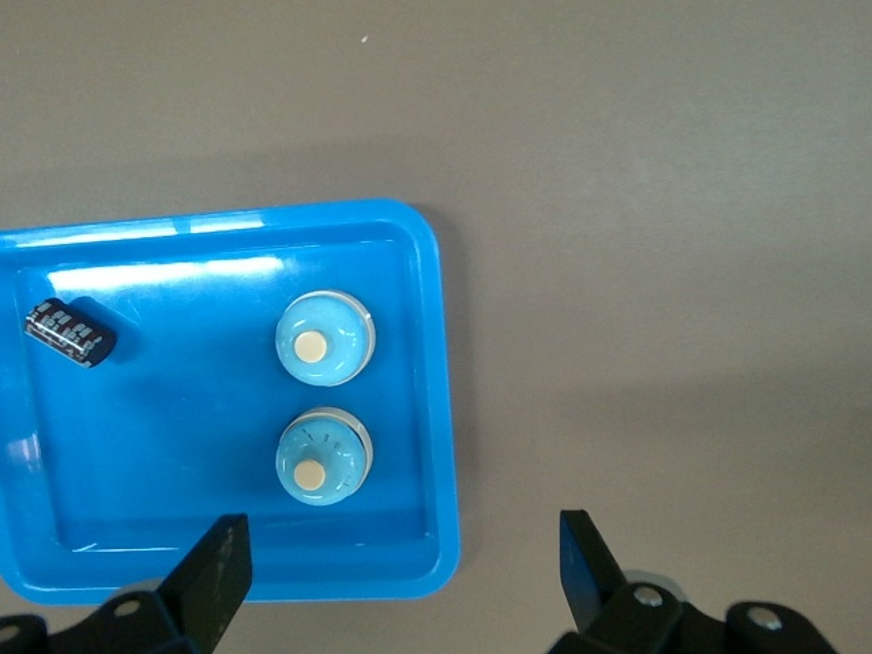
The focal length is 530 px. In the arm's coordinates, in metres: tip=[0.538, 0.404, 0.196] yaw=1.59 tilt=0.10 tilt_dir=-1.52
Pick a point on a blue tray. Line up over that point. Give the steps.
Blue tray: at (126, 453)
Spot straight below the gripper: (447, 392)
Error right in the picture ≈ -0.239 m
Error up in the picture ≈ -0.054 m
Picture right, in the arm's axes = (cos(yaw), sin(yaw)) = (cos(1.59), sin(1.59)) = (-0.019, 1.000)
Picture up, in the arm's axes = (-sin(yaw), cos(yaw)) = (-1.000, -0.019)
Move = error right · picture right + error up · picture up = -0.239 · (-0.019, 1.000) + (-0.054) · (-1.000, -0.019) = (0.059, -0.238) m
Goal = tip + move = (0.538, 0.404) + (0.059, -0.238) = (0.597, 0.166) m
Length of the move = √(0.059² + (-0.238)²) = 0.245 m
Lined up already (within 0.02 m)? 0.245 ≥ 0.02, so no
